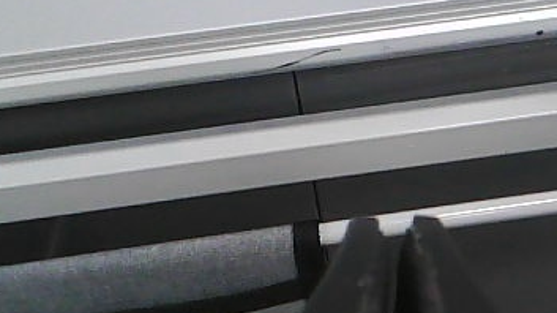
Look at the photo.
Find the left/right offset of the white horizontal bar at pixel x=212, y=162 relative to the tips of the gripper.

6.8 centimeters to the left.

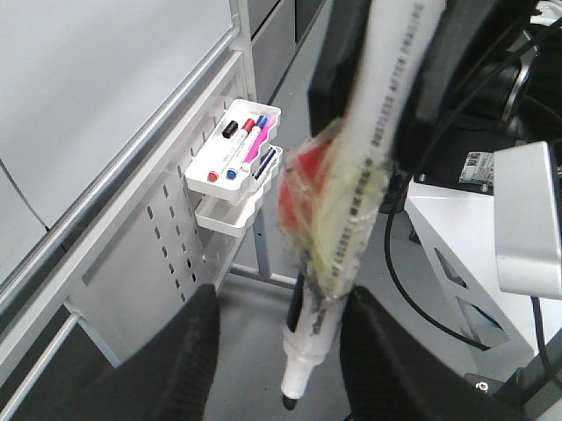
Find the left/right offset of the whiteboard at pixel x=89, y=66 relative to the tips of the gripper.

16.7 centimeters to the left.

